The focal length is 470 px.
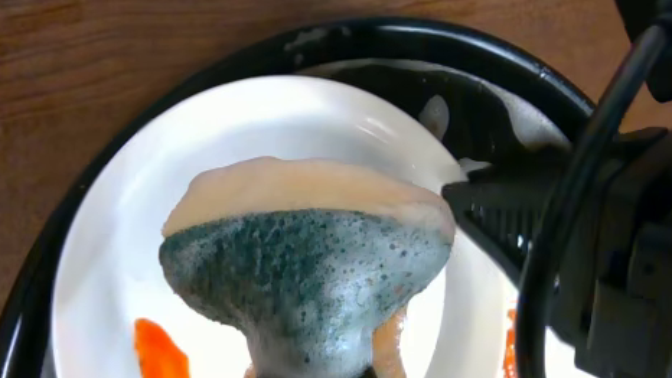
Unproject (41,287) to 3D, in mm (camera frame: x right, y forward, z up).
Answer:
(-112, 173, -38)

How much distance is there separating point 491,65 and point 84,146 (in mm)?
204

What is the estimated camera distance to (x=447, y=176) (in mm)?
223

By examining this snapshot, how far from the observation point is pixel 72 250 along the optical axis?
0.560 ft

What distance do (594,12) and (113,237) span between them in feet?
1.009

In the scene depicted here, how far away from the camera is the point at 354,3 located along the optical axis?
24.0 cm

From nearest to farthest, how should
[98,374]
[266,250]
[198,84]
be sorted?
[266,250]
[98,374]
[198,84]

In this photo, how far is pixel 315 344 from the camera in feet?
0.238

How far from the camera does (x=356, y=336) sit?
2.97 inches

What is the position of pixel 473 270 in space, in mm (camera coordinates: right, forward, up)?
(66, 226, -39)

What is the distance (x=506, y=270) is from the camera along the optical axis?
0.626 ft

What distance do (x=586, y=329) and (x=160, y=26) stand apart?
0.204m

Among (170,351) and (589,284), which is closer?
(589,284)

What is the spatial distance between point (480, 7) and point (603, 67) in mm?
96

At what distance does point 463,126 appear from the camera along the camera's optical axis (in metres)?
0.254

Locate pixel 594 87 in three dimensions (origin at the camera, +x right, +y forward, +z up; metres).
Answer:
(0.162, 0.296, 0.063)

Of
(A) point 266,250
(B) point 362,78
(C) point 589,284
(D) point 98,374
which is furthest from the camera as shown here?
(B) point 362,78

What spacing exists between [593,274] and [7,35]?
0.763 ft

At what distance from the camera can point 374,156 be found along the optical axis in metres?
0.223

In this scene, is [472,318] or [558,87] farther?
[558,87]

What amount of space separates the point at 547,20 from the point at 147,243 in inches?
10.14

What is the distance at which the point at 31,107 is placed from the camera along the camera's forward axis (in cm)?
18.5

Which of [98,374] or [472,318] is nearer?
[98,374]
